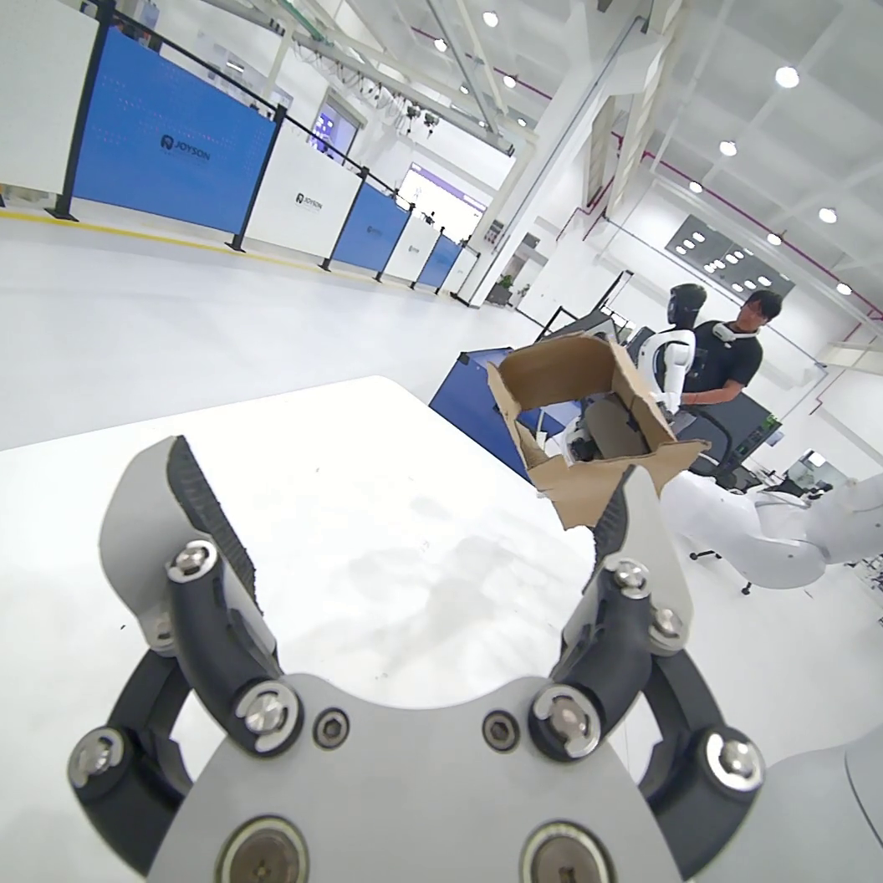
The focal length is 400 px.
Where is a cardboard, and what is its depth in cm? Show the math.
Location: (556, 369)
Edges: (520, 454), (649, 391)
Apparent size = √((649 - 520)² + (454 - 391)²) = 144 px
Actual size ≈ 7.9 cm
Distance from the camera = focal length × actual size / apparent size = 400 × 7.9 / 144 = 21.9 cm
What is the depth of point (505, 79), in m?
5.30
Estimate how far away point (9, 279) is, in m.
1.57
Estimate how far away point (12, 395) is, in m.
1.16
